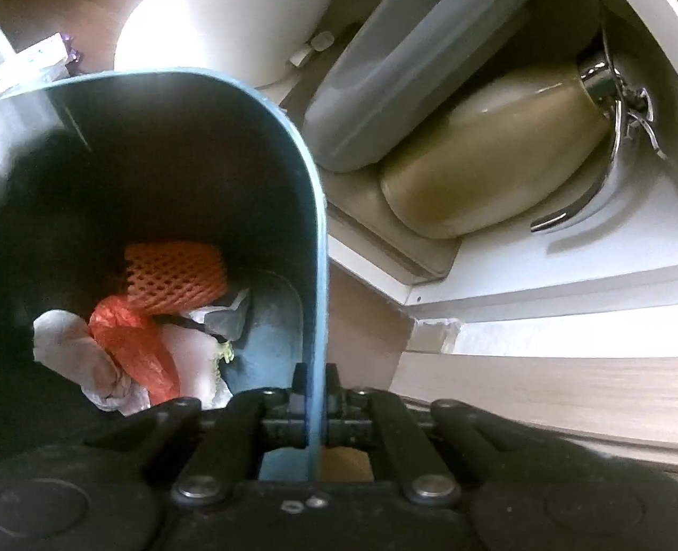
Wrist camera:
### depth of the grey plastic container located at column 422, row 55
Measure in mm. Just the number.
210

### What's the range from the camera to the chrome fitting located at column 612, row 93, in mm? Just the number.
182

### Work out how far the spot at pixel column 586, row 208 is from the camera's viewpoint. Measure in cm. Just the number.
22.2

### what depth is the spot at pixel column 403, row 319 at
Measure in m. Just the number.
0.486

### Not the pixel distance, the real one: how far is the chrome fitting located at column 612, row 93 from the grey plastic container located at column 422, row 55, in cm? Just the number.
12.6

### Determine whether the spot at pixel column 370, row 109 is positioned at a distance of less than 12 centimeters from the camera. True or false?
False.

